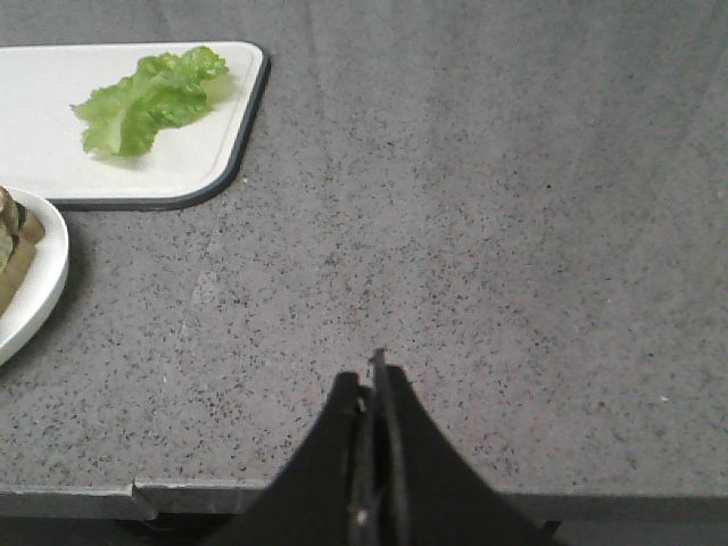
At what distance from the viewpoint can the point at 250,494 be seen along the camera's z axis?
270 mm

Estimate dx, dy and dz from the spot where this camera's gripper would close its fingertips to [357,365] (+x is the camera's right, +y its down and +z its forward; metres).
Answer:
(-0.005, 0.026, 0.192)

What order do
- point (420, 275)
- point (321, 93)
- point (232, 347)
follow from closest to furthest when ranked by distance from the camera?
point (232, 347)
point (420, 275)
point (321, 93)

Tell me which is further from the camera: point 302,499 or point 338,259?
point 338,259

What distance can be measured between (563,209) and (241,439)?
0.835 feet

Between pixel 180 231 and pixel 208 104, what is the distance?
0.150 metres

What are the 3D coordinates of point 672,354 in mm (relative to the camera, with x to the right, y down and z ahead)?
(168, 51, 303)

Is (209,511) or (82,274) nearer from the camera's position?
(209,511)

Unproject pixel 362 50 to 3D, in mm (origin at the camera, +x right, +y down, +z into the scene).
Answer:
(2, -205, 551)

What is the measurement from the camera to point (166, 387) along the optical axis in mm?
306

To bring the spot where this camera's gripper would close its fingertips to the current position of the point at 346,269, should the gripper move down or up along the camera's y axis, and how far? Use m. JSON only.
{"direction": "up", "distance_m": 0.026}

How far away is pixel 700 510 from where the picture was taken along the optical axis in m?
0.261

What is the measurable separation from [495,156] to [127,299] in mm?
278

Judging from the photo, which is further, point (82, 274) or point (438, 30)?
point (438, 30)

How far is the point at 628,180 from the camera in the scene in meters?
0.400

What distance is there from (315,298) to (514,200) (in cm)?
15.8

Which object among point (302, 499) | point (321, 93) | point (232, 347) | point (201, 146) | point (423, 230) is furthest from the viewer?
point (321, 93)

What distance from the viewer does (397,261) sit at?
14.15 inches

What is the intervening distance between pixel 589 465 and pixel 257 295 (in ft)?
0.667

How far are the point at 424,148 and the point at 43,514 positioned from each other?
338 millimetres

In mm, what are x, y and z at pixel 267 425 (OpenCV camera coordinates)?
(-47, 85, 287)

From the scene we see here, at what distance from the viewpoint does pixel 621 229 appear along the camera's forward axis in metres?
0.368

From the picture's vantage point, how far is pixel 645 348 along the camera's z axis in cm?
30.7

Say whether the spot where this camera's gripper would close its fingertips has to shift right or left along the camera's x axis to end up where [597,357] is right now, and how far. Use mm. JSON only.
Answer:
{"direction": "right", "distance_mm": 125}

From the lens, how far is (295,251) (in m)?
0.369

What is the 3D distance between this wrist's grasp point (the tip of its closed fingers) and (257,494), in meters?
0.180

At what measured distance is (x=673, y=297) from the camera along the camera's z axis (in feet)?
1.080
